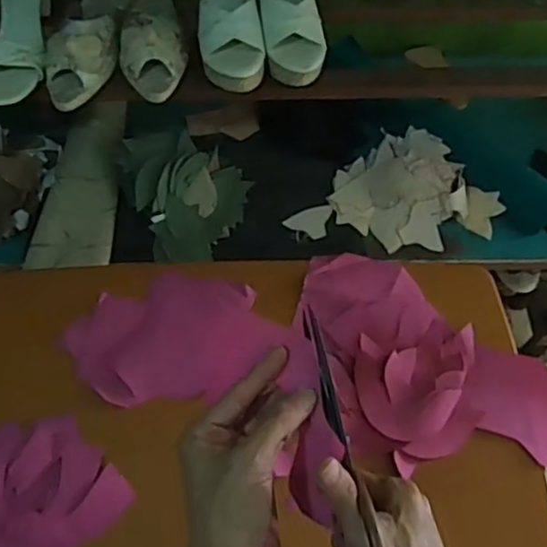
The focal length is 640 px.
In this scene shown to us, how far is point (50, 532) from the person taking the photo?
27.32 inches

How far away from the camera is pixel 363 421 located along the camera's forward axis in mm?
777

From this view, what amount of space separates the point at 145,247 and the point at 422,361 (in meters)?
0.446

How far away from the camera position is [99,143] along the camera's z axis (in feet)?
3.365

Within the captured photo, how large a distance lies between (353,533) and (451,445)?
41.8cm

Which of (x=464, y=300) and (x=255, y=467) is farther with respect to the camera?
(x=464, y=300)

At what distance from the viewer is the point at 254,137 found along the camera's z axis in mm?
1097

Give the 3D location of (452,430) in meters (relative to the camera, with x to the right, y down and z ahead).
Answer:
(0.212, 0.187, 0.774)

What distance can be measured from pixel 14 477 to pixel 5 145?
0.531 meters

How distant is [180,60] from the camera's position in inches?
33.02

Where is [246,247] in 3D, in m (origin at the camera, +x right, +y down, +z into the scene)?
(-0.044, -0.042, 1.004)

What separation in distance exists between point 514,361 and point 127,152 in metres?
0.622

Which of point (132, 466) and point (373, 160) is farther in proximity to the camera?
point (373, 160)

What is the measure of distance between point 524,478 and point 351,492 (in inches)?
17.37

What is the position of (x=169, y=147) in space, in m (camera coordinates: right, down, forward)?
(-0.162, -0.195, 0.984)

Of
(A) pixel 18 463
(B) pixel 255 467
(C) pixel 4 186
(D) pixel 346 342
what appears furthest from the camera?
(C) pixel 4 186

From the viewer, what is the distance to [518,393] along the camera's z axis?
2.618 feet

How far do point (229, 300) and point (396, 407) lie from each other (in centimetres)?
25.2

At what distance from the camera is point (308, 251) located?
3.321 ft

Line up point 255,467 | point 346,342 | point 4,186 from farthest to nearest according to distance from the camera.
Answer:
1. point 4,186
2. point 346,342
3. point 255,467

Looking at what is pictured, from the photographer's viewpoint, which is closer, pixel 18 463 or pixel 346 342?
pixel 18 463

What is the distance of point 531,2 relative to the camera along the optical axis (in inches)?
39.29

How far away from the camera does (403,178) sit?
1018mm
